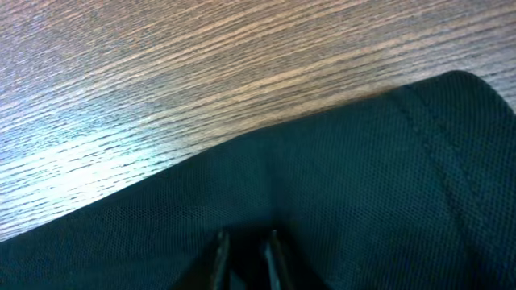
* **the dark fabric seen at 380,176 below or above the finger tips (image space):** above
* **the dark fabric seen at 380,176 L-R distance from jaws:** right by 39 mm
